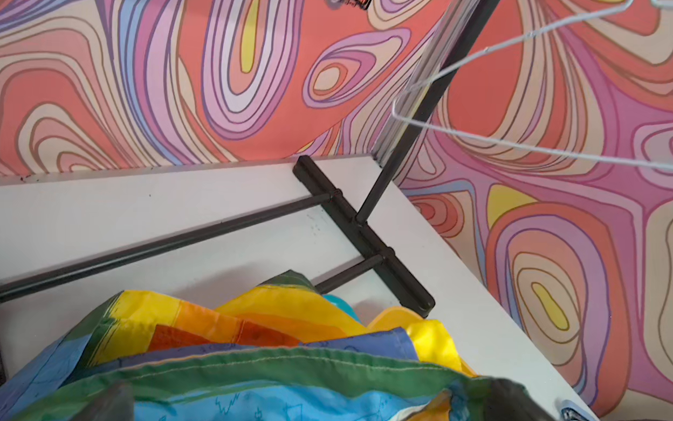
In this image, the depth of the spot at (x=112, y=80) is roughly 52.1 centimetres.
The range from the camera to the spot at (x=124, y=90) is 54.0 centimetres.
The distance from the camera to the spot at (x=188, y=401) is 21.3 centimetres.
